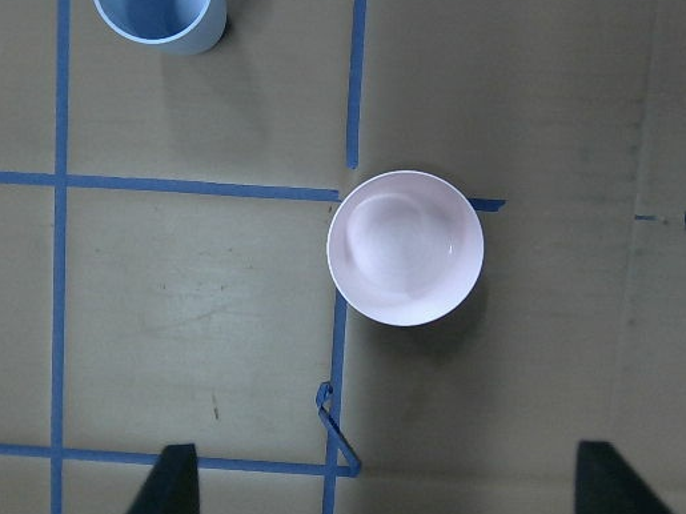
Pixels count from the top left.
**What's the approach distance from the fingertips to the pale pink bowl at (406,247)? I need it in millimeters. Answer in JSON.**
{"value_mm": 353}

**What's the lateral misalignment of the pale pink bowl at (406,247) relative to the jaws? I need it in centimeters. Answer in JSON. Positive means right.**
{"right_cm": 4}

